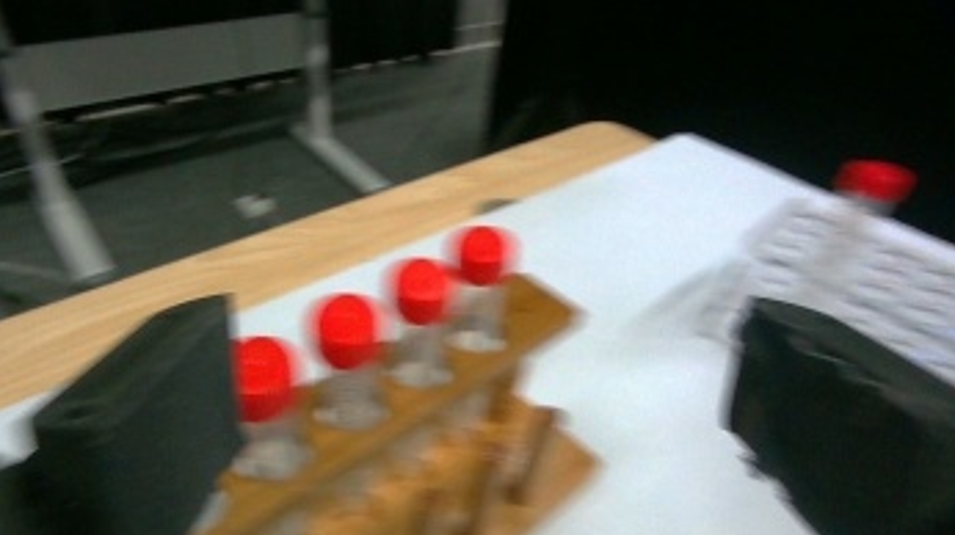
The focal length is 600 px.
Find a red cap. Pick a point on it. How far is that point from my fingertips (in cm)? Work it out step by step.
Where the fingertips would meet: pixel (478, 346), depth ≈ 11.4 cm
Red cap: pixel (349, 313), depth ≈ 16.8 cm
Forward = object depth − fingertip depth = 16.8 − 11.4 = 5.4 cm
Right of the fingertips ≈ -3.2 cm
Down from the fingertips ≈ -0.6 cm
Total distance = √(forward² + right² + down²) = √(5.4² + (-3.2)² + (-0.6)²) = 6.3 cm
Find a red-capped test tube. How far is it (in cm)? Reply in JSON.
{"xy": [351, 409], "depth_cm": 18.7}
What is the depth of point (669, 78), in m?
1.250
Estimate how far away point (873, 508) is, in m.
0.063
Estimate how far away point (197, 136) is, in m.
1.840
